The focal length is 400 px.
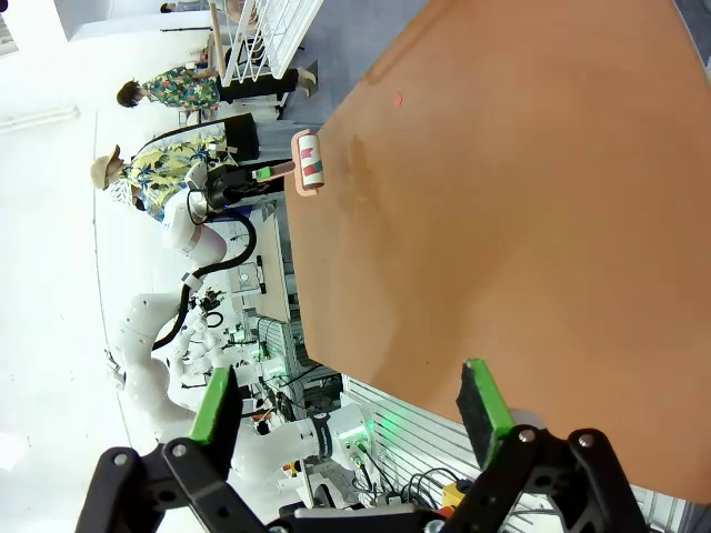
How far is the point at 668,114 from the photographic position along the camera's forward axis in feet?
0.75

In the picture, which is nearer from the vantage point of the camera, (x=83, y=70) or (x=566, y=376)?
(x=566, y=376)

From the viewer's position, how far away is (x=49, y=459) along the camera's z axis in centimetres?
298.9

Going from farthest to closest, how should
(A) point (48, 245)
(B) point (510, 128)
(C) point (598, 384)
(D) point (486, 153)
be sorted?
(A) point (48, 245) → (D) point (486, 153) → (B) point (510, 128) → (C) point (598, 384)

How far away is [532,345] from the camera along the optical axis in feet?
1.35

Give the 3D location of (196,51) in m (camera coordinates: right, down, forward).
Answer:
(-1.552, -2.160, 3.270)

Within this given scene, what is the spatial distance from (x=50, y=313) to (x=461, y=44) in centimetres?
423.5

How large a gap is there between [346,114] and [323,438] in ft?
2.68

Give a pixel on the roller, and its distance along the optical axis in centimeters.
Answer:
[309, 166], 78.3 centimeters

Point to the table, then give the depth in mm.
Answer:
[533, 222], 394 mm

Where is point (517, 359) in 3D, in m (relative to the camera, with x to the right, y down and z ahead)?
(0.188, 0.099, 0.437)

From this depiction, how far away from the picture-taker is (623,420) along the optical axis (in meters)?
0.30

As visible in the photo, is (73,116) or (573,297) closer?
(573,297)

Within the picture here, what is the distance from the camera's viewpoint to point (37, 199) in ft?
10.34

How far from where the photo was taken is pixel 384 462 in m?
0.98

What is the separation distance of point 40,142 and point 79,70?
923 mm

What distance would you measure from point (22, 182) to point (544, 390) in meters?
4.69

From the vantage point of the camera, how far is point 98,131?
11.278 ft

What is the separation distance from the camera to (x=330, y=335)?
109.4 centimetres
